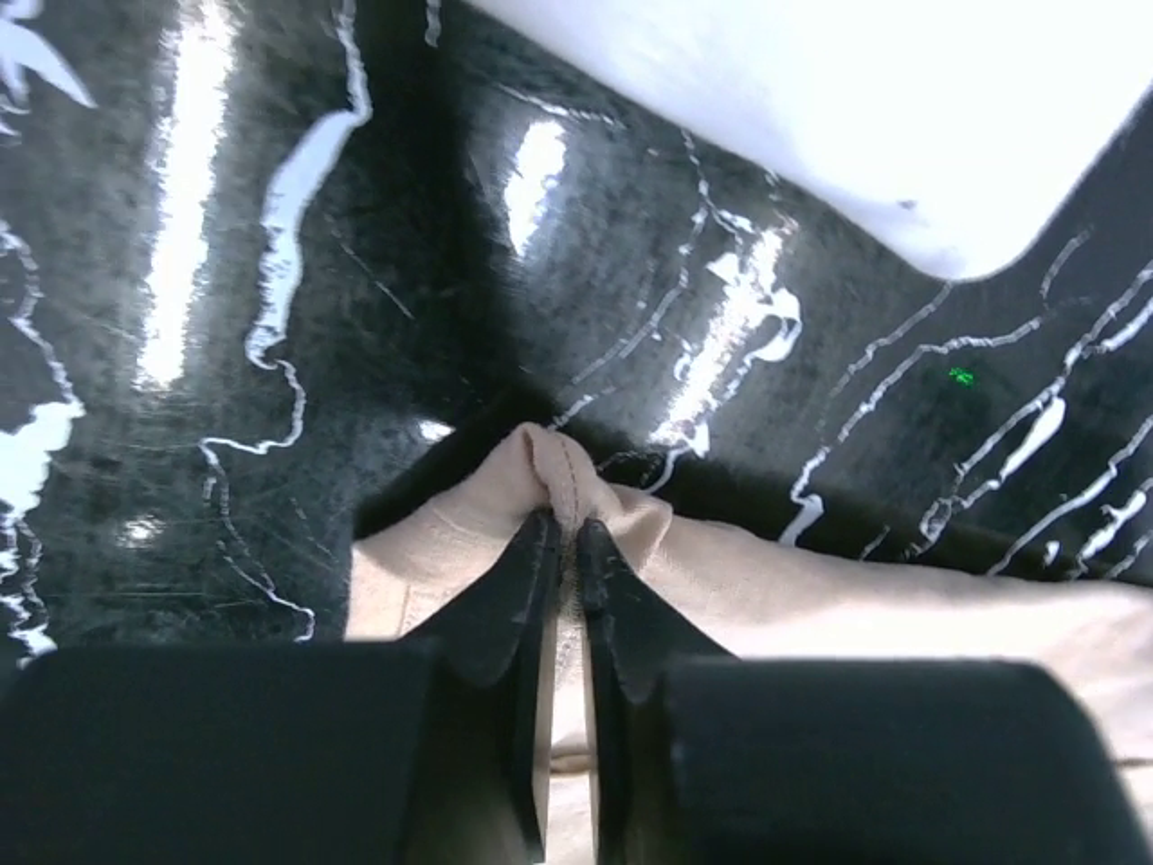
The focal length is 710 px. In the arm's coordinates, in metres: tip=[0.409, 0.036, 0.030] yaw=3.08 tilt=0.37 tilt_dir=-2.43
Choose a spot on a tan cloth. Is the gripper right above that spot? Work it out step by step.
Tan cloth: pixel (766, 599)
Where the gripper would land: (570, 530)
Gap right in the picture ~ 0.055 m
Gap up in the picture ~ -0.039 m
Picture right, in the arm's axes = (cos(yaw), sin(yaw)) = (cos(3.08), sin(3.08)) = (-0.998, 0.062)
Picture up, in the arm's axes = (-sin(yaw), cos(yaw)) = (-0.062, -0.998)
Move = gap right * picture right + gap up * picture up = 0.055 * (-0.998, 0.062) + (-0.039) * (-0.062, -0.998) = (-0.052, 0.042) m
Target = tip + move = (0.409, 0.036) + (-0.052, 0.042) = (0.357, 0.078) m
Length of the move = sqrt((-0.052)**2 + 0.042**2) = 0.067 m
Lined up (within 0.02 m)? 0.067 >= 0.02, so no
